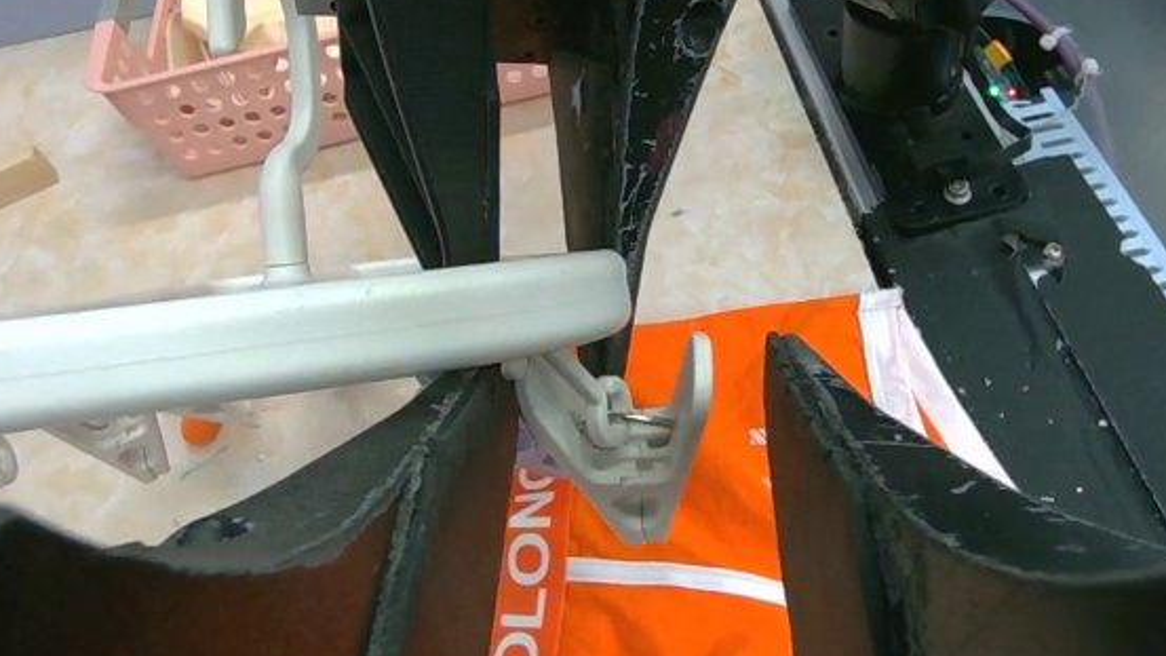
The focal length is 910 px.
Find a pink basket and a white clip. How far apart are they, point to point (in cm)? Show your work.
Pink basket: at (211, 108), depth ≈ 50.4 cm
White clip: at (620, 450), depth ≈ 14.9 cm
Gap in the image plane ≈ 25.8 cm
Depth gap = 50.4 − 14.9 = 35.5 cm
Total distance = √(gap in the image plane² + depth gap²) = √(25.8² + 35.5²) = 43.9 cm
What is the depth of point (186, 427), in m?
0.428
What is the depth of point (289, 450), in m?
0.424
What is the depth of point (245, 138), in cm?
52.6
